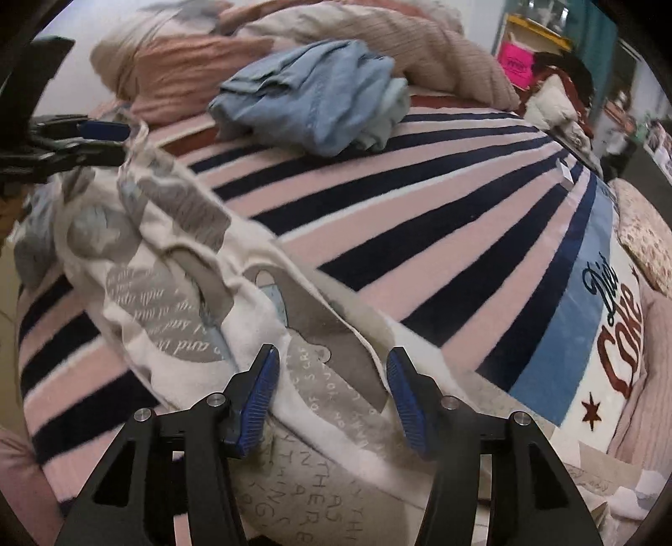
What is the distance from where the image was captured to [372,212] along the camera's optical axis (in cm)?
22.5

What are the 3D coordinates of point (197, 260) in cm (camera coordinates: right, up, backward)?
(-8.6, 1.7, -15.1)

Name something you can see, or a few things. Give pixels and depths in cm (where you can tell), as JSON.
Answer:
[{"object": "floral pillow", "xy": [647, 235]}, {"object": "striped blanket", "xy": [419, 235], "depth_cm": 21.5}]

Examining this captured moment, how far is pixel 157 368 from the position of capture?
0.349ft

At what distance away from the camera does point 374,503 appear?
0.281 ft

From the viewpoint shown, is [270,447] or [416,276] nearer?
[270,447]

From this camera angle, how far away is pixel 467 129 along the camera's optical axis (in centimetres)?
40.2

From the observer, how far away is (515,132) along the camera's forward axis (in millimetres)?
467

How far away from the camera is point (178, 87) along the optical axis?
11.65 inches

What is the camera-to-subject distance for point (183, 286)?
5.43 inches

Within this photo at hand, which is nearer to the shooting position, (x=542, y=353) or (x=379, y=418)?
(x=379, y=418)

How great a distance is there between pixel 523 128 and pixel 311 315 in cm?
86.7

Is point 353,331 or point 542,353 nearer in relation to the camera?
point 353,331

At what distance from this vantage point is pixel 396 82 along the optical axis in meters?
0.254

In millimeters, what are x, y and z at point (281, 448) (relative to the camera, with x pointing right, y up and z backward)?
(-21, -72, -97)

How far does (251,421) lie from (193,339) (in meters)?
0.065

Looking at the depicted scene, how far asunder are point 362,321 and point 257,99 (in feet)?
0.879

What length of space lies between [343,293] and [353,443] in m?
0.089
